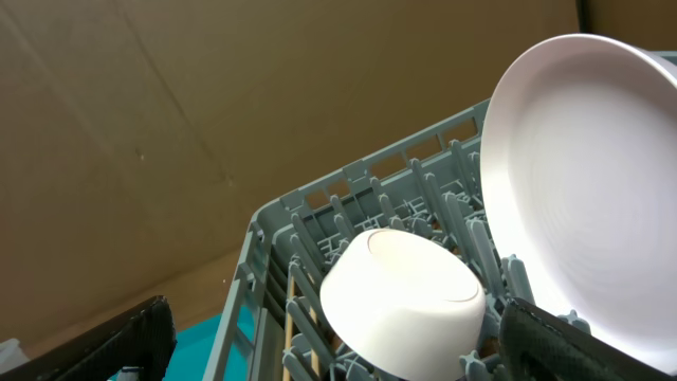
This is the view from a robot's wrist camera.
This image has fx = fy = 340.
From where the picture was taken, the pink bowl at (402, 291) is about 20.6 centimetres away.
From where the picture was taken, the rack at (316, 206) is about 47.7 centimetres away.
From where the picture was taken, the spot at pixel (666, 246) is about 17.6 centimetres away.
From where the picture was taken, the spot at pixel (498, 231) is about 27.4 centimetres away.
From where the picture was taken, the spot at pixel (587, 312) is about 22.5 centimetres away.
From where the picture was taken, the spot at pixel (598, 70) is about 17.2 centimetres away.
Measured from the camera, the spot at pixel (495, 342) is 25.8 centimetres away.
